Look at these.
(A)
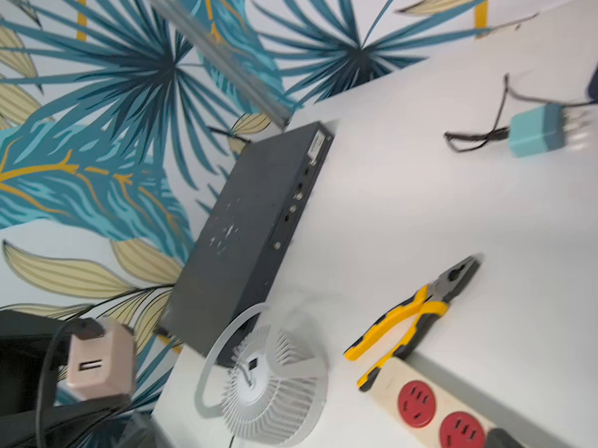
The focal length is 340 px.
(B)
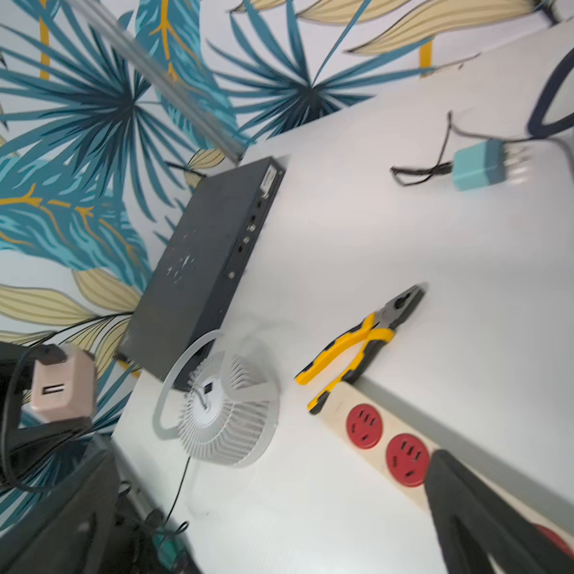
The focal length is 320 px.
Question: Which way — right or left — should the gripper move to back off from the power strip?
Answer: left

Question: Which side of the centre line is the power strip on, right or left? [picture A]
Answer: right

